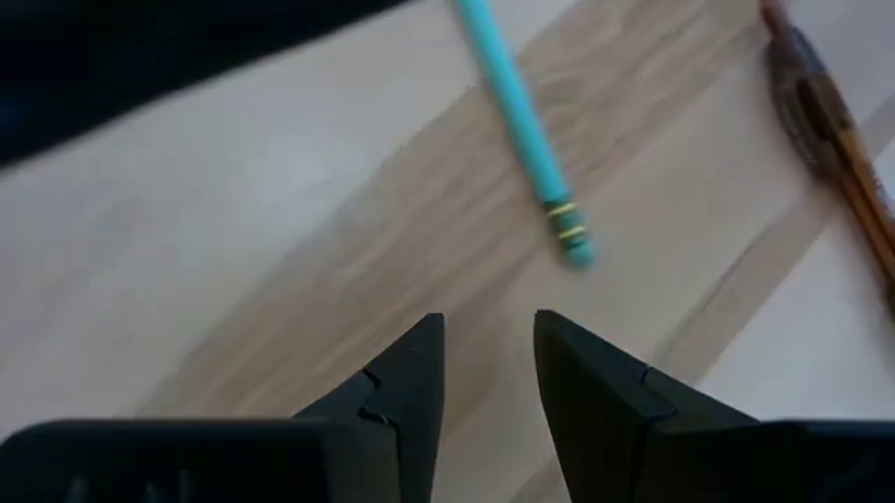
Operator: How far ahead of the fingertips is the thin teal pen, measured along the gripper's pointing direction, in centimeters?
Robot: 4.0 centimetres
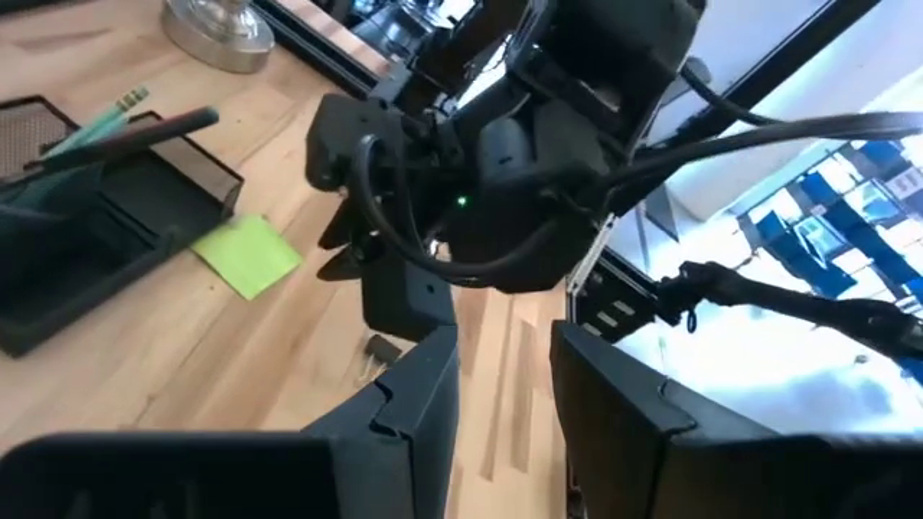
Operator: How far ahead of the fingertips is the black organizer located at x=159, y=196, measured along the gripper's pointing direction, in centimeters?
Robot: 31.5 centimetres
